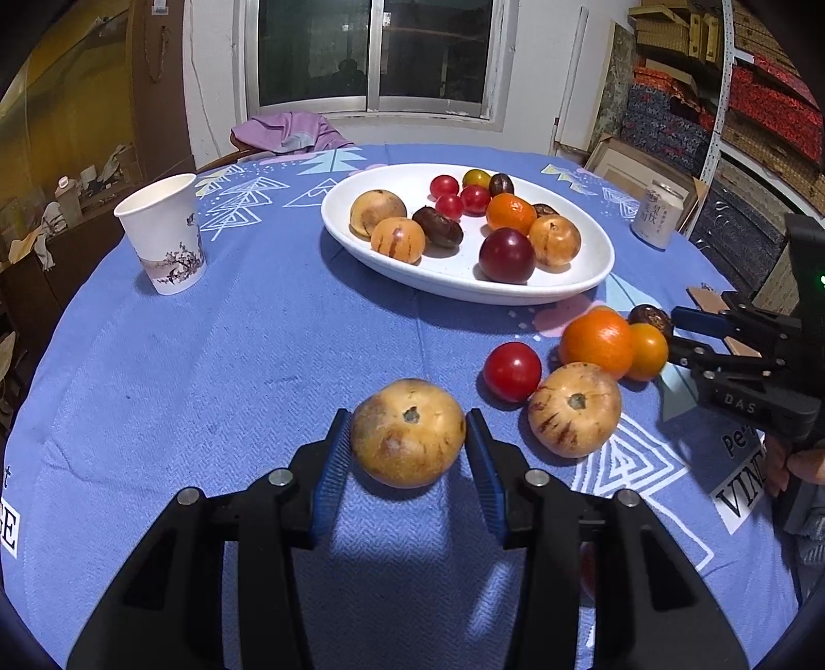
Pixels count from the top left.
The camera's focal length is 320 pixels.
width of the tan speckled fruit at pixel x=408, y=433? It measures about 0.041 m.
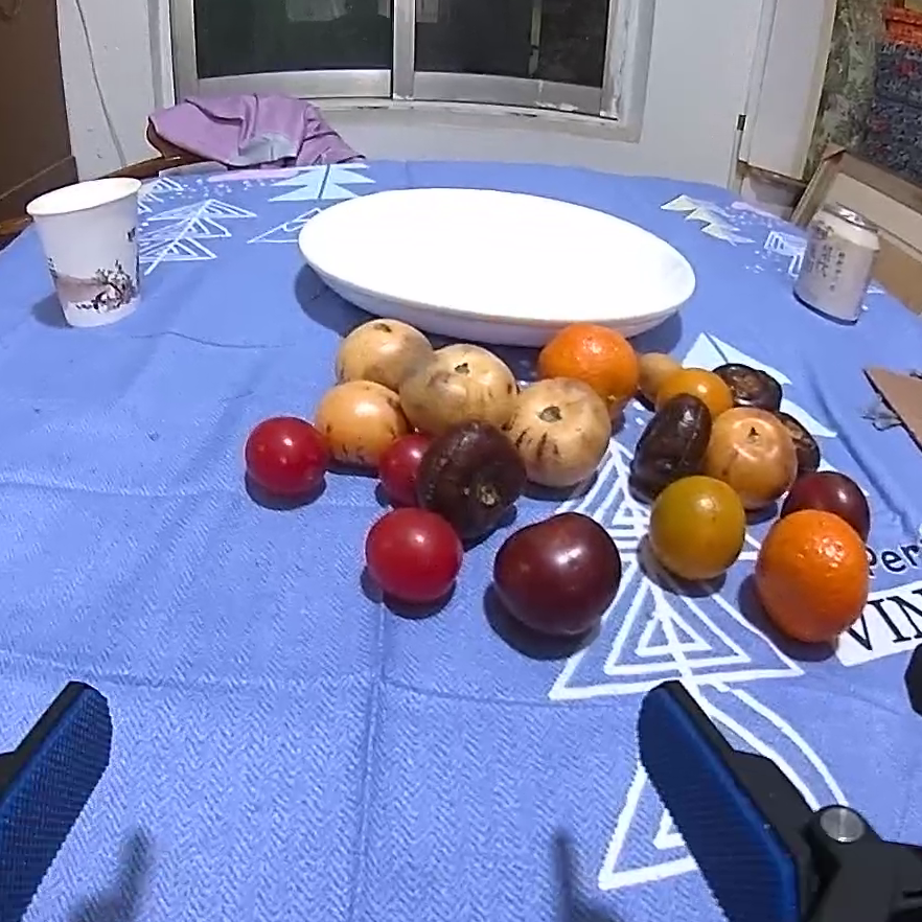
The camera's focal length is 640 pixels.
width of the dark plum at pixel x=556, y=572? It measures about 0.038 m.
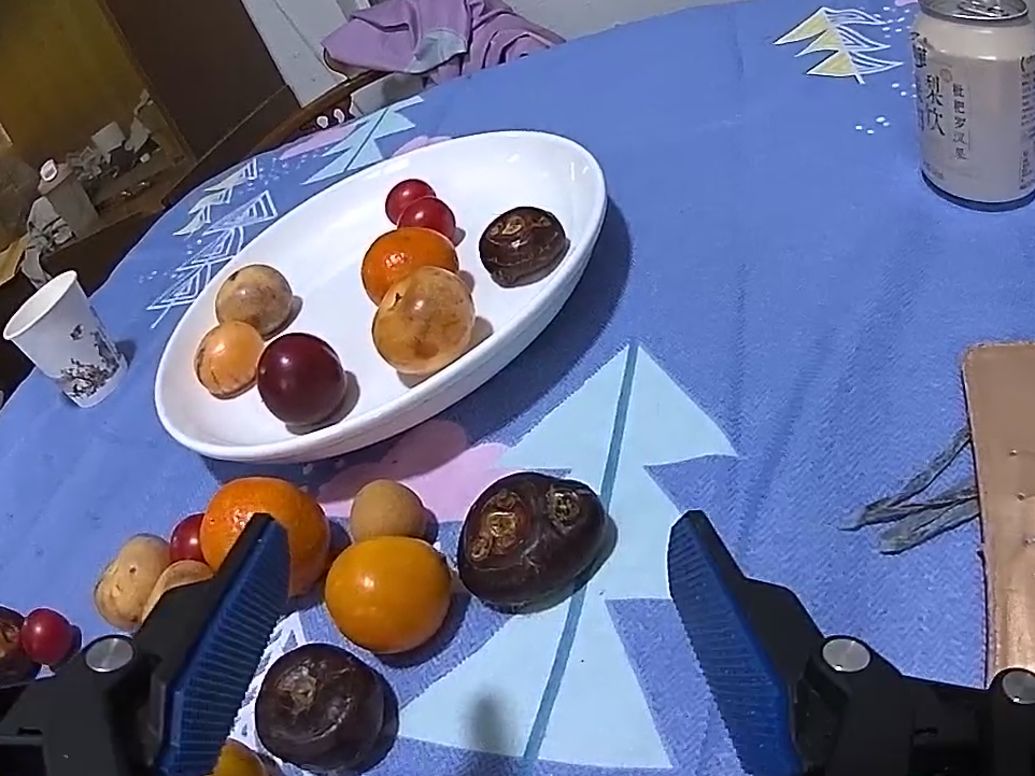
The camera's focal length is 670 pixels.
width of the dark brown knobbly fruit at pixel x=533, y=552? It measures about 0.042 m.
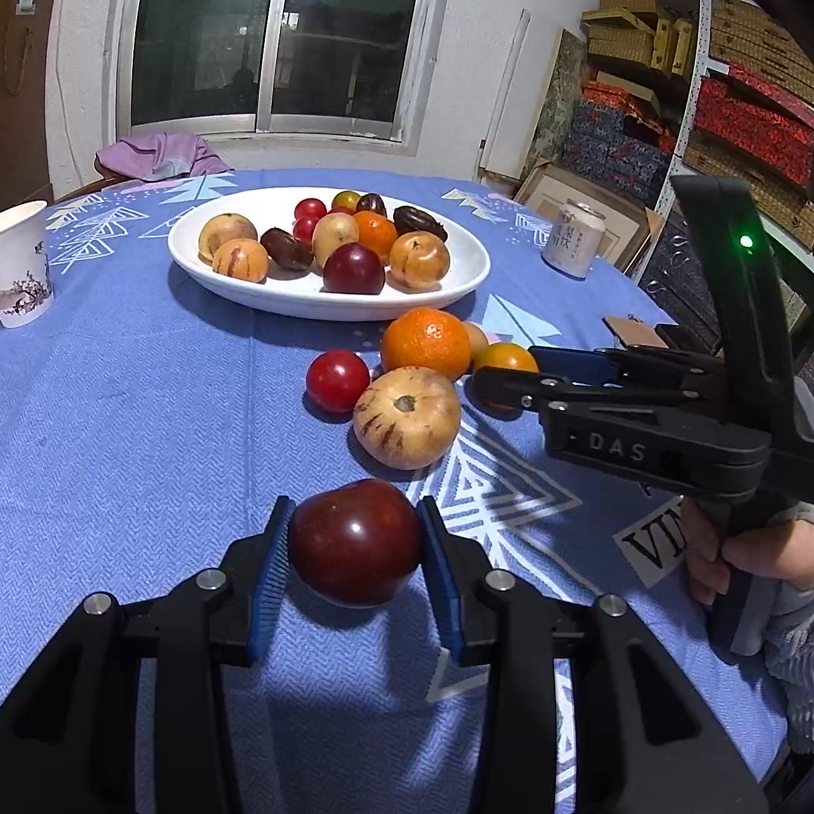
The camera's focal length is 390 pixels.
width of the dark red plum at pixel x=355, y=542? It measures about 0.036 m.
